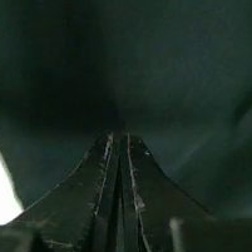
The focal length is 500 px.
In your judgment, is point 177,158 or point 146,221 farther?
point 177,158

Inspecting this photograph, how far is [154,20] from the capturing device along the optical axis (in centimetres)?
15.0

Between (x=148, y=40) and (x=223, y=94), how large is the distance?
0.127 ft

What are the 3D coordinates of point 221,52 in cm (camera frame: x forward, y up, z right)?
(16.4, 2.5, 3.2)

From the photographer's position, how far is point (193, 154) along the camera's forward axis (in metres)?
0.194

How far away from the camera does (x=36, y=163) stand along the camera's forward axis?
0.578 feet

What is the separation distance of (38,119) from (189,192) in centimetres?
7.7

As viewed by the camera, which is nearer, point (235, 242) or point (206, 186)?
point (235, 242)

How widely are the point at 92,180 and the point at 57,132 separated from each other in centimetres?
6.6

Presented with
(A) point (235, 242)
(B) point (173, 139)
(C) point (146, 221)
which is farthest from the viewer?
(B) point (173, 139)

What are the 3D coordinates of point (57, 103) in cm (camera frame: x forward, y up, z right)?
(15.9, 0.7, -2.2)

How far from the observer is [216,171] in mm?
202

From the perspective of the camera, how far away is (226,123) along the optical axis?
18.6 cm

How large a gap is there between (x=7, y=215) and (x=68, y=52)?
75 millimetres

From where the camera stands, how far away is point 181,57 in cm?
16.2

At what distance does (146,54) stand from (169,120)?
3.1cm

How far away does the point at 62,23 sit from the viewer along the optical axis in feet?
0.461

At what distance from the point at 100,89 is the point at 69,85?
0.011 metres

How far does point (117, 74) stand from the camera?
0.159 meters

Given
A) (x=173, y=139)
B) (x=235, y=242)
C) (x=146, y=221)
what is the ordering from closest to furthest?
(x=235, y=242), (x=146, y=221), (x=173, y=139)

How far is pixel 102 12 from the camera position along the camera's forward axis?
0.464 feet

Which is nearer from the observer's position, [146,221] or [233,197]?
[146,221]

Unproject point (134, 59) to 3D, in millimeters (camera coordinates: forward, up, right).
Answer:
(157, 21, 3)
